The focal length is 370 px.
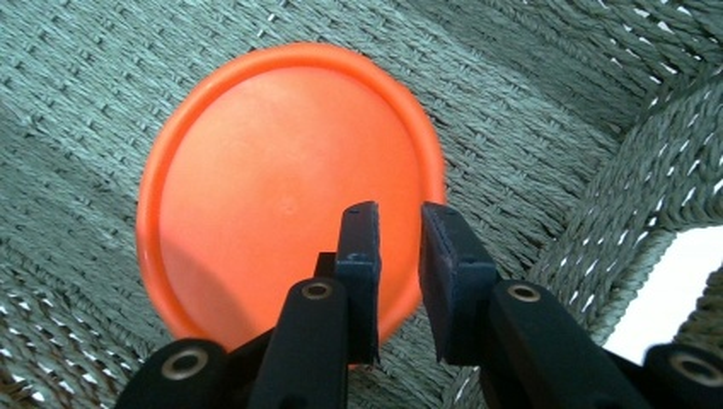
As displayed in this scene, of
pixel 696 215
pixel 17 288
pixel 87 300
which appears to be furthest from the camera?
pixel 87 300

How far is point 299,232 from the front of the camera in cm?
17.3

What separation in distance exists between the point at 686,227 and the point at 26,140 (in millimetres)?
293

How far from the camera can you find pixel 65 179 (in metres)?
0.194

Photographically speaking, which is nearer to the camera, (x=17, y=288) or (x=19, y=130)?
(x=17, y=288)

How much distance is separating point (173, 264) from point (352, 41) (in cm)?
14.5

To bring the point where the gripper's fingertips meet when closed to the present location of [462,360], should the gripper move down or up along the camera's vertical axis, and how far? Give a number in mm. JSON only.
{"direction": "down", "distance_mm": 25}

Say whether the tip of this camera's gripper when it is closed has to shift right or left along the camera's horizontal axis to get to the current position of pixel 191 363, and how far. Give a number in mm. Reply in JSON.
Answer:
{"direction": "left", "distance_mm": 34}

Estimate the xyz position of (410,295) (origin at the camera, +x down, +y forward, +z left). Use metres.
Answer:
(0.040, 0.162, -0.021)

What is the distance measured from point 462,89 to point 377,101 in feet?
0.164

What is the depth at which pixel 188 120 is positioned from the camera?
0.180 meters

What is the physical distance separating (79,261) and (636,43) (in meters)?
0.290

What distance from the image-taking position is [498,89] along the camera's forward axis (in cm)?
19.3

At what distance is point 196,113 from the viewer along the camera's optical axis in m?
0.181

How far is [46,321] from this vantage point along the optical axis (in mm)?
160

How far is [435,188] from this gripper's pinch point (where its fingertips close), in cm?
6.2

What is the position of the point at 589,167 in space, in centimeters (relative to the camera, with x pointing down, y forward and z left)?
(-1.9, 18.7, -11.6)

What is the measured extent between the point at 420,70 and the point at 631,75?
4.13 inches

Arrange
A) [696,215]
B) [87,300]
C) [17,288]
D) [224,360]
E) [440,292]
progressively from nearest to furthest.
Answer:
[224,360], [440,292], [696,215], [17,288], [87,300]

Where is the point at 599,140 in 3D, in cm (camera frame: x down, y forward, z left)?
(-3.3, 18.9, -12.2)

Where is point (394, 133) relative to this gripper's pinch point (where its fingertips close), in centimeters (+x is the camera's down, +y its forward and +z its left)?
(-4.0, 6.2, -0.7)

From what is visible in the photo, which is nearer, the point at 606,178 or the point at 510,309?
the point at 510,309

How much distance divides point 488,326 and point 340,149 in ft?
0.400

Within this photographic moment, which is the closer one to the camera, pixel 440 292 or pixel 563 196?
pixel 440 292

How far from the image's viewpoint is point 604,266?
13.4 centimetres

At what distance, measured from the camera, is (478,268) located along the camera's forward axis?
7.2 centimetres

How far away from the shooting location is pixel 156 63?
0.655 ft
